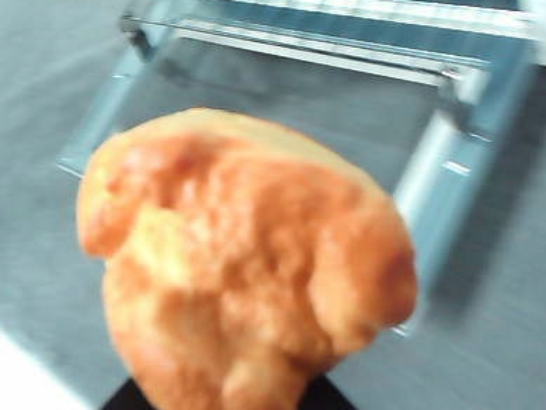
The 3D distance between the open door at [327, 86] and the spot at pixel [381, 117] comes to 2.0 in.
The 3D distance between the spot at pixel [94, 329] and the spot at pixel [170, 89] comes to 7.8 in.
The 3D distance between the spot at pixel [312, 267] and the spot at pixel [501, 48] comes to 11.9 in.
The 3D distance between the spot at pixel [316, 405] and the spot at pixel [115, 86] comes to 19.2 in.
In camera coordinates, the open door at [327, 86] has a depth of 17.1 in.
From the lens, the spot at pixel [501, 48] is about 13.7 in away.
